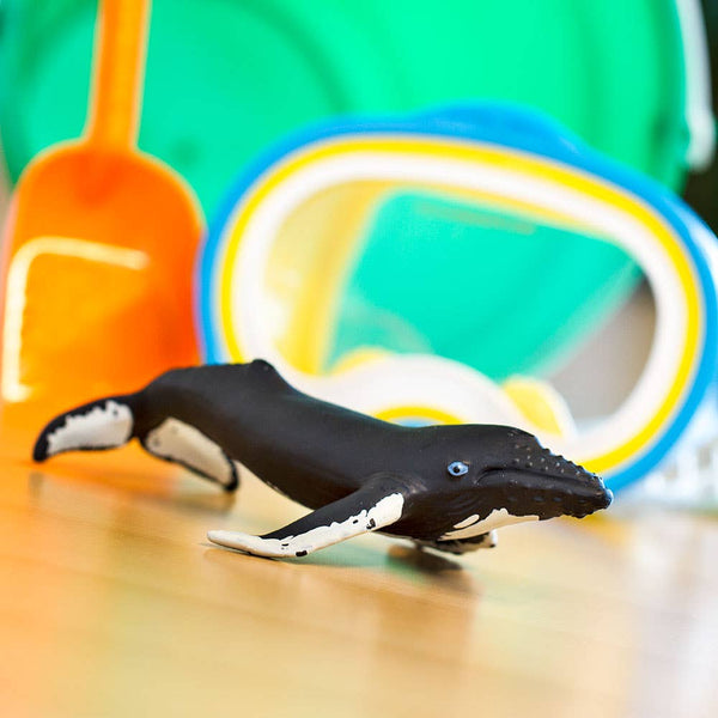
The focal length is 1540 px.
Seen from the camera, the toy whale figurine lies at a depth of forty-four centimetres.
